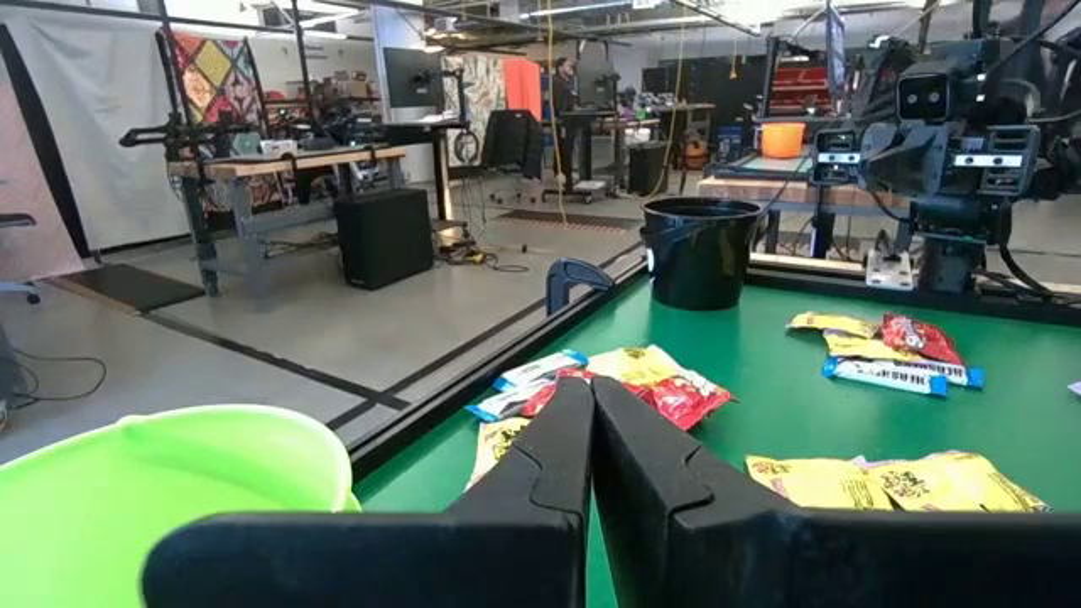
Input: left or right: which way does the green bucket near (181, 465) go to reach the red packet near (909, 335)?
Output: Right.
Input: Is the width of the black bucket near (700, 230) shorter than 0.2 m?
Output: Yes.
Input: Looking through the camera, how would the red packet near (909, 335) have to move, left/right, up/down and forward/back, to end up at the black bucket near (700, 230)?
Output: Left by 0.182 m, up by 0.113 m and forward by 0.082 m.
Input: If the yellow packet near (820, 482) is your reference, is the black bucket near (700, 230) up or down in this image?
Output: Up.
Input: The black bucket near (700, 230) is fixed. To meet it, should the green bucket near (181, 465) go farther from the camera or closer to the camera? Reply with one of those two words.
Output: Farther.
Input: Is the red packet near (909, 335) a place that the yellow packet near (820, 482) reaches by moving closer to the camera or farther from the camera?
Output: Farther.
